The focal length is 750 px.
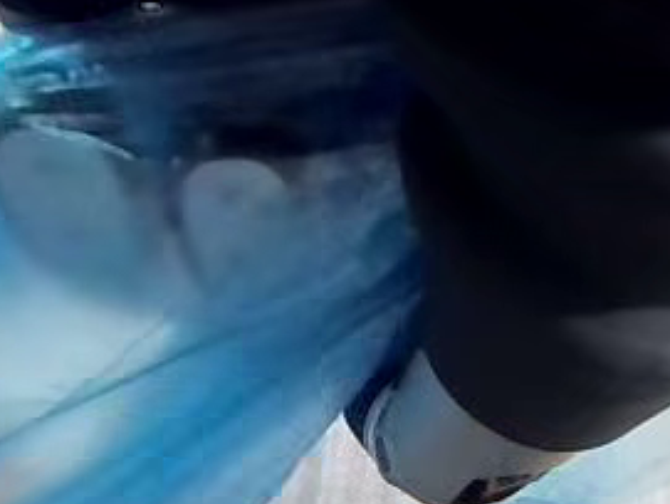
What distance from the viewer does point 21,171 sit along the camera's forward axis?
0.351ft

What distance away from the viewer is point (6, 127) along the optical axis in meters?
0.105

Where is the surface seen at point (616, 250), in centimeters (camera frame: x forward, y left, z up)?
(6.4, -2.5, 0.0)

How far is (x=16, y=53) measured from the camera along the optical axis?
4.07 inches

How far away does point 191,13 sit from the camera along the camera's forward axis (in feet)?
0.296

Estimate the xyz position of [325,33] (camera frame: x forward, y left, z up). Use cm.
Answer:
(8.8, 0.1, 2.4)

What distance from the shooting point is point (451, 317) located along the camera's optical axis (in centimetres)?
8.2

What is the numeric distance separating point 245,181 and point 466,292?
0.034 m

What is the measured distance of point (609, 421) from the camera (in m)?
0.091

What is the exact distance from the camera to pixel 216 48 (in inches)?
3.59

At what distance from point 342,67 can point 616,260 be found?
4.1cm

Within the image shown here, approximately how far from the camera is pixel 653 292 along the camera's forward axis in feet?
0.222

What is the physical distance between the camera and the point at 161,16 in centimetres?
9.2

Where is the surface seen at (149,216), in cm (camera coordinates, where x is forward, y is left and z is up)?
(10.4, 2.4, 0.4)
